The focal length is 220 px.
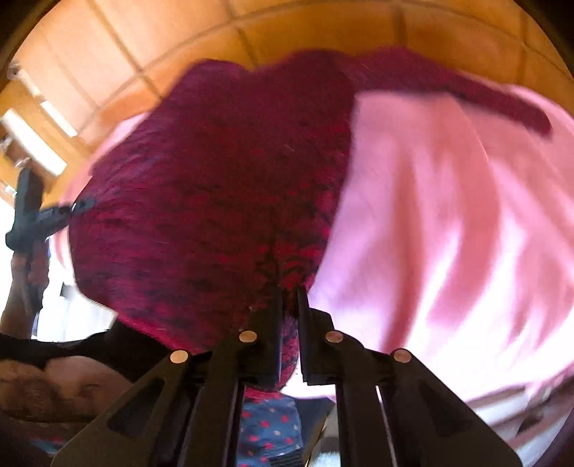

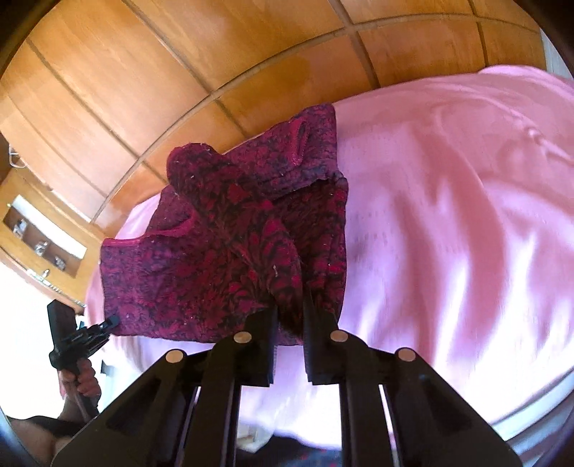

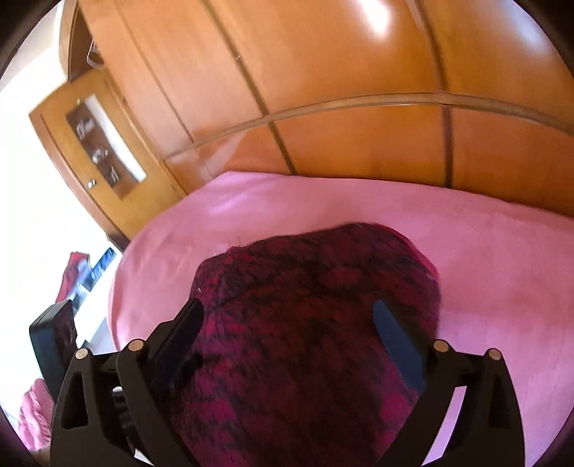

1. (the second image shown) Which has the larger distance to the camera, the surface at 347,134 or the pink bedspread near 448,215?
The surface at 347,134.
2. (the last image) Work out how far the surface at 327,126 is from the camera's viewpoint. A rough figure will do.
15 inches.
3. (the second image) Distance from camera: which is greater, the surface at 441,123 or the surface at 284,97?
The surface at 284,97.
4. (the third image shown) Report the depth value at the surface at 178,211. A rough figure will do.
24 inches.
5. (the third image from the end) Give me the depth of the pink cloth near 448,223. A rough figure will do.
6 inches.
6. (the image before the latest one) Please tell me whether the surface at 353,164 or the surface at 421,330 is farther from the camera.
The surface at 353,164.
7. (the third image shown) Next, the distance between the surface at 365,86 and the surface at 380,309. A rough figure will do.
13 inches.
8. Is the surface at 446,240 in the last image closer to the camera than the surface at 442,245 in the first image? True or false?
False.
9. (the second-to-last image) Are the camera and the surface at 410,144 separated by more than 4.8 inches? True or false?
True.
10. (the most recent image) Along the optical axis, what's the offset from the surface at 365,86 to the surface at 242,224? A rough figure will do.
6 inches.
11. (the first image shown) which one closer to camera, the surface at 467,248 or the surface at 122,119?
The surface at 467,248.
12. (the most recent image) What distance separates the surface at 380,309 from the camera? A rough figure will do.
4 inches.
